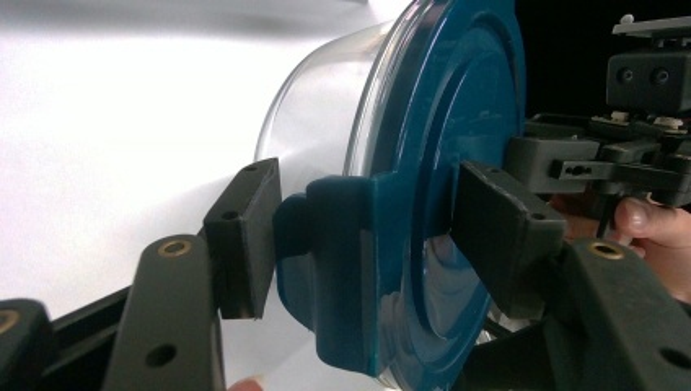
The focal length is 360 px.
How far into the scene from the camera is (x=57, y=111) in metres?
0.139

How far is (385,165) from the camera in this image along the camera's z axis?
0.089 m

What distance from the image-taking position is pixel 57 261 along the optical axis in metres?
0.124

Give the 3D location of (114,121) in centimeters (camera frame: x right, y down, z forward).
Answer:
(-10.0, -3.2, 15.3)

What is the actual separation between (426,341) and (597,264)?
71 millimetres

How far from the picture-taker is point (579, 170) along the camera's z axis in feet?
0.500

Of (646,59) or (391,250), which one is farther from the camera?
(646,59)

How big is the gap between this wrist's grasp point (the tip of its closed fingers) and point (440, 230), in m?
0.031

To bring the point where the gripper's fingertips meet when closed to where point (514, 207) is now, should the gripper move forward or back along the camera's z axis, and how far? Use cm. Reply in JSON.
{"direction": "back", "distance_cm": 2.7}

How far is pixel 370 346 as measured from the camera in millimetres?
90

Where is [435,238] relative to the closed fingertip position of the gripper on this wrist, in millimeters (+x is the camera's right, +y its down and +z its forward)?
(25, 19, 7)

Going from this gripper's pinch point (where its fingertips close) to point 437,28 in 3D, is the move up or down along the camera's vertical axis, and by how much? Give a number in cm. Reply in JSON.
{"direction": "up", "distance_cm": 4.0}

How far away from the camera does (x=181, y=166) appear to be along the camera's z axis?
0.546ft

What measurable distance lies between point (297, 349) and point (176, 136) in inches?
4.74

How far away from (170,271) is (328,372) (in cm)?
14.6

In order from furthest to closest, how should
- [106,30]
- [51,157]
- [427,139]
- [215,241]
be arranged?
[106,30]
[51,157]
[427,139]
[215,241]

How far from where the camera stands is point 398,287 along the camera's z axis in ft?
0.315

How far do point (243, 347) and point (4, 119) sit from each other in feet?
0.419

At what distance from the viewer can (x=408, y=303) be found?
10.5 cm

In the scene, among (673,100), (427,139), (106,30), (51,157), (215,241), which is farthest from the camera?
(673,100)

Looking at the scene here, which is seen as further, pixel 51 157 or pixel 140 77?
pixel 140 77

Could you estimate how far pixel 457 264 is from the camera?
5.78 inches

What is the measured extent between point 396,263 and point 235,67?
0.167 meters

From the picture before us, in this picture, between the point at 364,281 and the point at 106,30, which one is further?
the point at 106,30

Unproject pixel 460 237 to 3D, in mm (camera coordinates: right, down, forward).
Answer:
(35, 13, 109)

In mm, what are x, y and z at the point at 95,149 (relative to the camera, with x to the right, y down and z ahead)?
(-103, -19, 144)
